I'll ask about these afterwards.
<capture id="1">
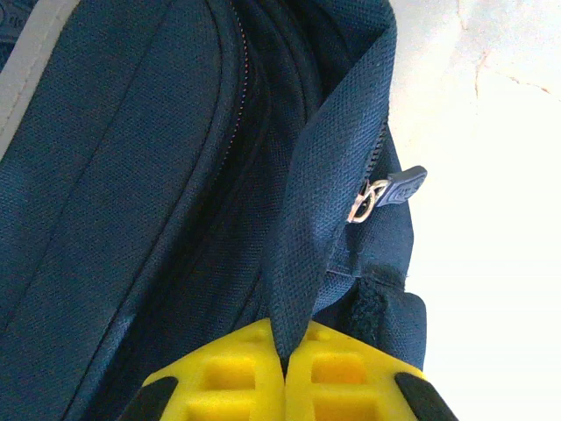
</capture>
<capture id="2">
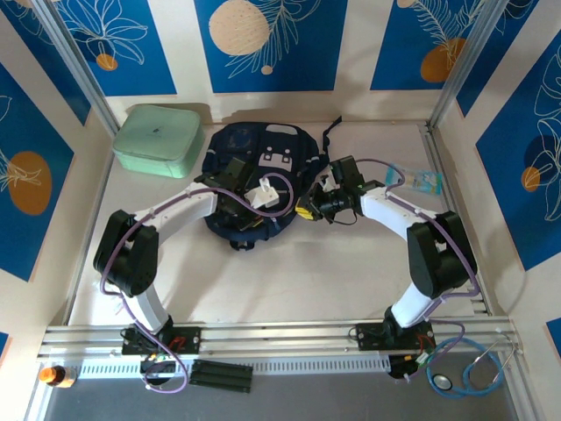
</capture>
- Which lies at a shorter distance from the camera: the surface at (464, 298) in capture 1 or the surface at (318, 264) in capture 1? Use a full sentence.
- Comparing how far the surface at (464, 298) in capture 1 and the surface at (318, 264) in capture 1 are from the camera, the nearer is the surface at (318, 264) in capture 1.
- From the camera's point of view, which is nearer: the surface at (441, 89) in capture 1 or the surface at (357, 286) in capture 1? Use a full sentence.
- When the surface at (441, 89) in capture 1 and the surface at (357, 286) in capture 1 are compared by distance to the camera, the closer is the surface at (357, 286) in capture 1.
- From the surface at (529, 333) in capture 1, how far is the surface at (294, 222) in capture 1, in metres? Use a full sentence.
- The real-world distance between the surface at (529, 333) in capture 1 and the surface at (294, 222) in capture 1 is approximately 0.172 meters.
